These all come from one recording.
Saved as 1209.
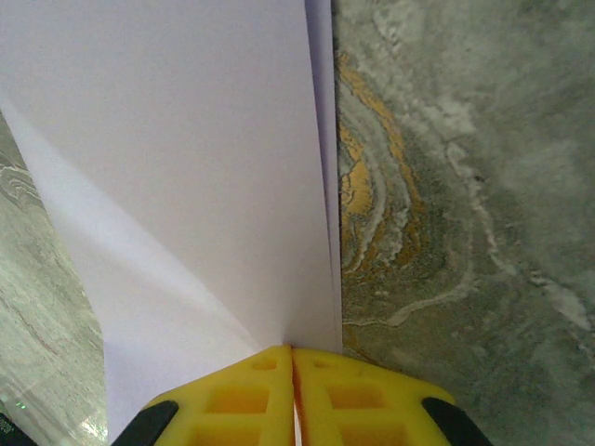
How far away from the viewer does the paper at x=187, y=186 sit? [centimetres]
approx. 8.2 cm
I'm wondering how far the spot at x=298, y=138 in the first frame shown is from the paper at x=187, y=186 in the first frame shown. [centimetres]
approx. 3.2 cm
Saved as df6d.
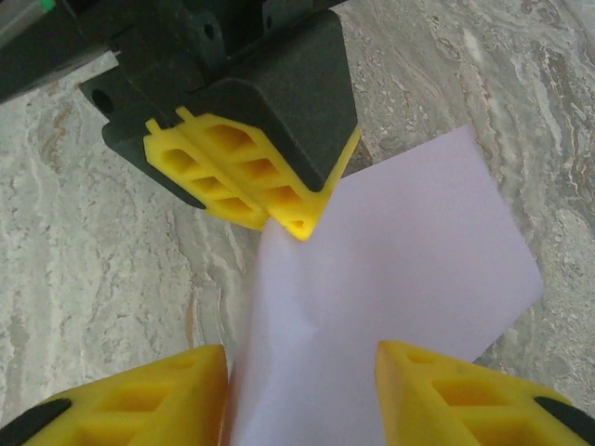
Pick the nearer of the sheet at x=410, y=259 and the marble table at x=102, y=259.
the marble table
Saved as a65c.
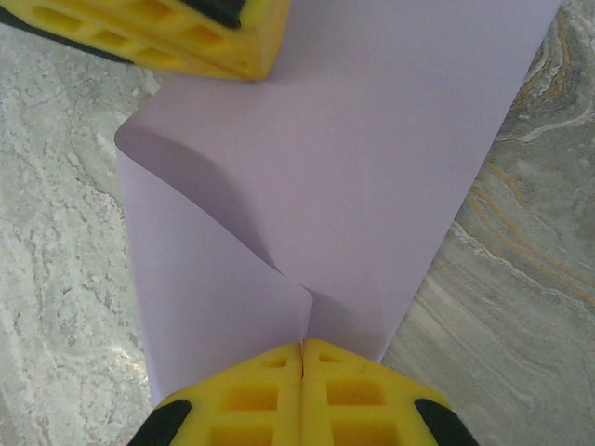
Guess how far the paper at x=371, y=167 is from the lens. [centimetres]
approx. 10.3 cm
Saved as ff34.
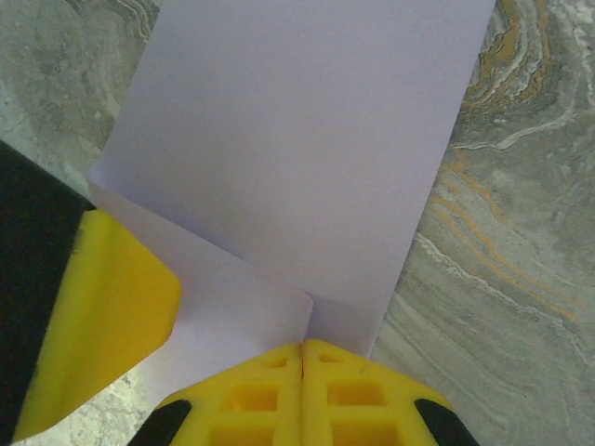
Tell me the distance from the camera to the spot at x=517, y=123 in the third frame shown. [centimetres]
approx. 10.1 cm
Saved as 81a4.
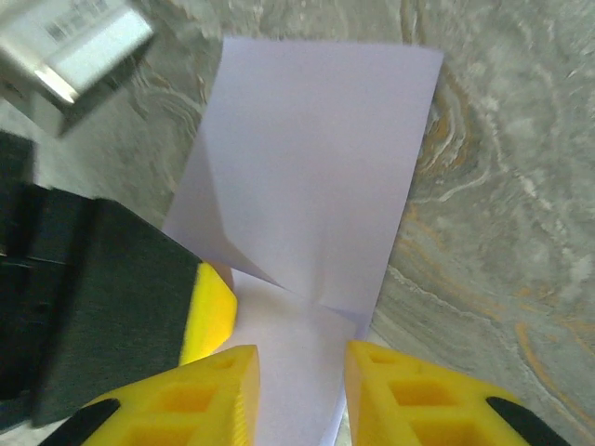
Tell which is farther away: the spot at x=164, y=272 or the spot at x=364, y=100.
the spot at x=364, y=100
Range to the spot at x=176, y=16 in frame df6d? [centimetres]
approx. 6.3 cm
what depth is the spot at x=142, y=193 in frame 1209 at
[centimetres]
approx. 9.2 cm
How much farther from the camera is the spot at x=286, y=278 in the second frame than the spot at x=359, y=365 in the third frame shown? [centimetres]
7.7 cm
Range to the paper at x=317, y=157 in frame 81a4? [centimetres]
approx. 15.0 cm
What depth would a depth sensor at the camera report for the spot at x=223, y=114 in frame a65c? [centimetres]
approx. 11.3 cm
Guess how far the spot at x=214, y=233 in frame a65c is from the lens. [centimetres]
approx. 10.6 cm
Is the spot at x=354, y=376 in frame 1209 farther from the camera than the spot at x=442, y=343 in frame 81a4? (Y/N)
N
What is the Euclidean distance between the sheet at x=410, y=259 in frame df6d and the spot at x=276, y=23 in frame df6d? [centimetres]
approx. 12.6 cm
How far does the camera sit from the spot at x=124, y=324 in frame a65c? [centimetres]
approx. 10.6 cm
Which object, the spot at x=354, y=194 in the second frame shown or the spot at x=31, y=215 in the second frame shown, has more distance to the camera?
the spot at x=354, y=194 in the second frame shown
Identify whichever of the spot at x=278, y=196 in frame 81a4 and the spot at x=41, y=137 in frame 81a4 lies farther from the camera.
the spot at x=41, y=137 in frame 81a4
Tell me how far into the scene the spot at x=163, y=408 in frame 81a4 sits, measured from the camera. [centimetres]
approx. 7.0 cm
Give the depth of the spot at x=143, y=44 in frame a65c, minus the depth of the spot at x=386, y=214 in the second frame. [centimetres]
-9.4 cm
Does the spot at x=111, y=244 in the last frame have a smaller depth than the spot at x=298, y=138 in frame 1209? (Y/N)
N
